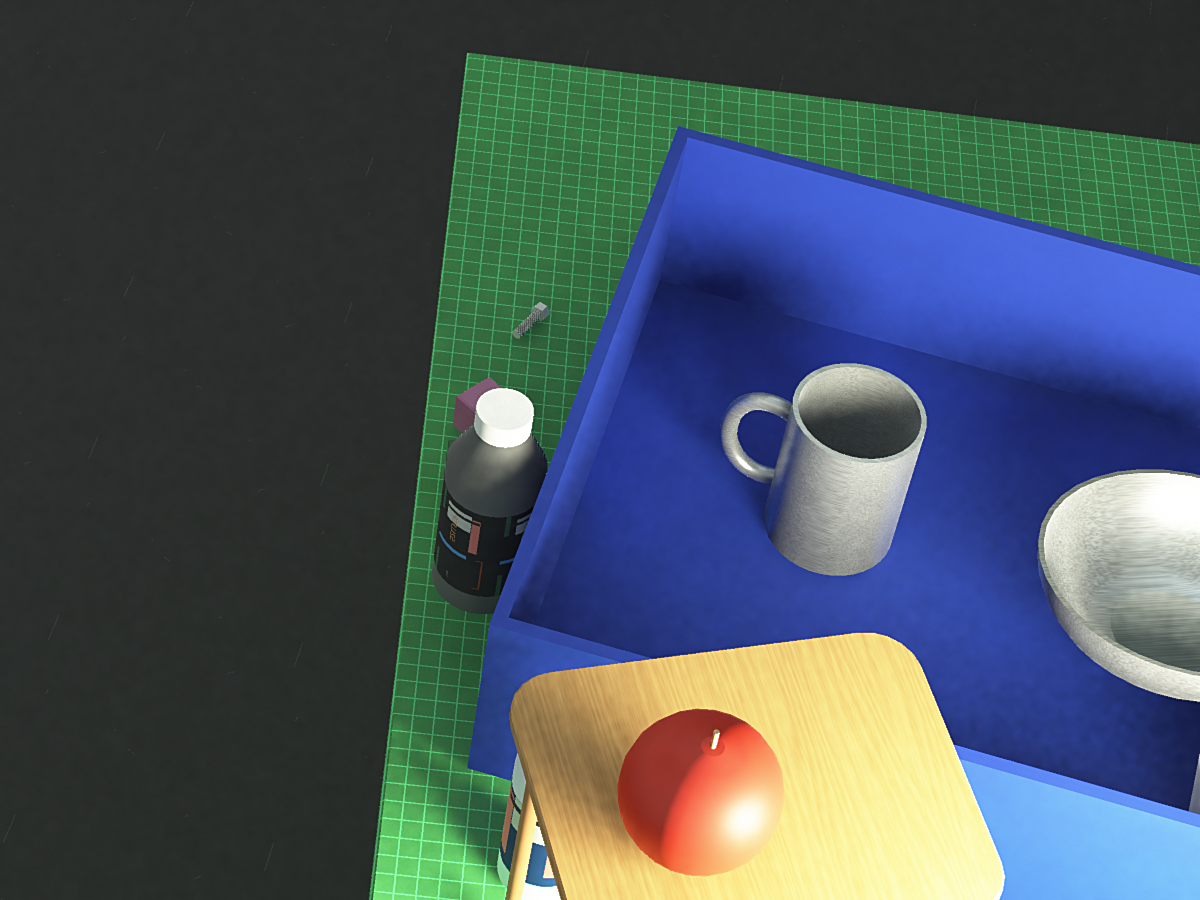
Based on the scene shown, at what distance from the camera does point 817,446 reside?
1.579 m

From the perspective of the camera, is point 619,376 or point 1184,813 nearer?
point 1184,813

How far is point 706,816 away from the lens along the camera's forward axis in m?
1.212

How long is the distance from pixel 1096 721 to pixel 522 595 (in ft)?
1.117

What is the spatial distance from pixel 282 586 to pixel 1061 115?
3.677 feet

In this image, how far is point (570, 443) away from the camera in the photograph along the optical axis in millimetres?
1527

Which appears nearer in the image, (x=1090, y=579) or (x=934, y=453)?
(x=1090, y=579)

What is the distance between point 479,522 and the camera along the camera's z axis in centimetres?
154.2

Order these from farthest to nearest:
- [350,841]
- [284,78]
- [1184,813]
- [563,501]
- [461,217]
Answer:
[284,78] > [350,841] > [461,217] > [563,501] > [1184,813]

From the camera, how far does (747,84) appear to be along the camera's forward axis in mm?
3226

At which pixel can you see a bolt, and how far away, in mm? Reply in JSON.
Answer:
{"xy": [532, 319], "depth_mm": 1745}

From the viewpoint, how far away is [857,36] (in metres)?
3.307

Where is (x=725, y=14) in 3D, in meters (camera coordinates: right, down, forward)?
(0.142, -0.494, 3.304)

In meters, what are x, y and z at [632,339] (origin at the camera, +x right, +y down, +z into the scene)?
(0.019, -0.065, 1.712)

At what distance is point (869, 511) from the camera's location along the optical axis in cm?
160.6

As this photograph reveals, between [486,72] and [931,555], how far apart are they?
0.471 meters

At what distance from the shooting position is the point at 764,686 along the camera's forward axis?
133.3 cm

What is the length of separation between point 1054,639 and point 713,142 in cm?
35.0
